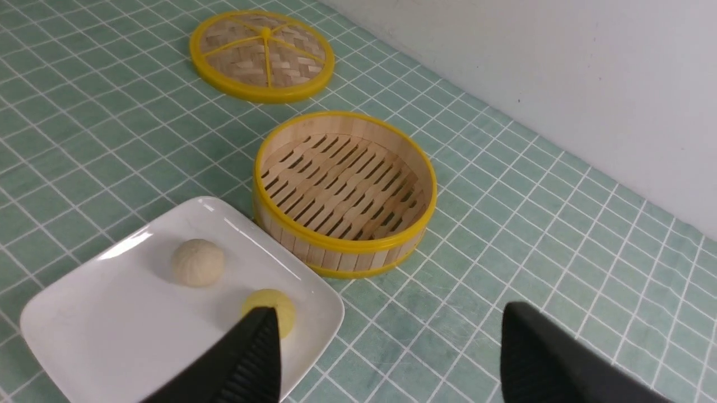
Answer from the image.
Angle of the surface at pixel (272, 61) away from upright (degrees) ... 81
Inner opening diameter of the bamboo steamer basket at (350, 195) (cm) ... 21.7
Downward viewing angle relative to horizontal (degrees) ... 47
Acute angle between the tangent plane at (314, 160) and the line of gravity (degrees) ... 89
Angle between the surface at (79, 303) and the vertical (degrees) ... 79
